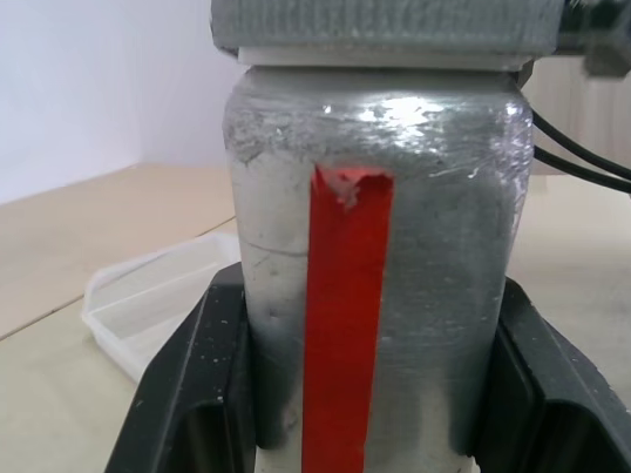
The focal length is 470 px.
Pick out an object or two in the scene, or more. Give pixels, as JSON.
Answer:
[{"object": "clear plastic box", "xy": [162, 303]}]

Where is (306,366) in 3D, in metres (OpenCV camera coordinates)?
(-0.001, 0.018, 0.062)

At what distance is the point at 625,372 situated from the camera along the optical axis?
228mm

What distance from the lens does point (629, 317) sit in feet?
0.900

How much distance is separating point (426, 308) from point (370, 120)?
25 millimetres

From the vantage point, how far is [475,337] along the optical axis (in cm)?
6.5

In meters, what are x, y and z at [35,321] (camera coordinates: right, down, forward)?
(-0.198, 0.060, 0.319)

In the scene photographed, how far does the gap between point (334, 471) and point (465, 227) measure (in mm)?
41

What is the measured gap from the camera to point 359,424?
6.5cm

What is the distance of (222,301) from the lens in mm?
75

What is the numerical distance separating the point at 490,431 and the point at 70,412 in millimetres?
221

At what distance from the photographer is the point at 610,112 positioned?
83.5 cm

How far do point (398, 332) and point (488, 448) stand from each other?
27mm

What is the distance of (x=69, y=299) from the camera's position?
0.341 meters

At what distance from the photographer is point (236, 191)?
0.067 m
